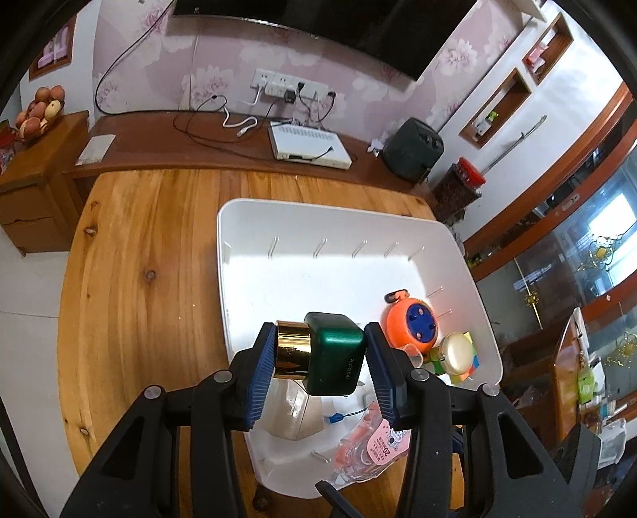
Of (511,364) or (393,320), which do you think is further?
(511,364)

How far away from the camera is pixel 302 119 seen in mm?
1003

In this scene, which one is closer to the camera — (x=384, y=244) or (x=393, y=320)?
(x=393, y=320)

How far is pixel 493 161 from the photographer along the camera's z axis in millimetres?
1166

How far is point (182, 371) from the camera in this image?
187 millimetres

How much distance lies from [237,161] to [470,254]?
1556mm

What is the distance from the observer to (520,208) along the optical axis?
1.068m

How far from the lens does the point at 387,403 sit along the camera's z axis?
0.074m

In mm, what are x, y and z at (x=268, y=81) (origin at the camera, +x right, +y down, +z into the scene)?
(-209, -764, 780)

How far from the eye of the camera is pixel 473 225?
138.7 centimetres

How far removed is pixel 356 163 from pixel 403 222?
84.6cm

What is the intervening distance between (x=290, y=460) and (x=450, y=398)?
187 millimetres

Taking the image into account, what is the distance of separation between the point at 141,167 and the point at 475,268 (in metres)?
1.899

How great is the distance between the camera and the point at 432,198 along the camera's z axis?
120.7 centimetres

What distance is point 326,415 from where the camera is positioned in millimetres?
216

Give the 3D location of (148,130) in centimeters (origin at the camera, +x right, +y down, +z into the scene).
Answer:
(-65.3, -52.3, 65.9)

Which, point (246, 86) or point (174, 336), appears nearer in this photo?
point (174, 336)
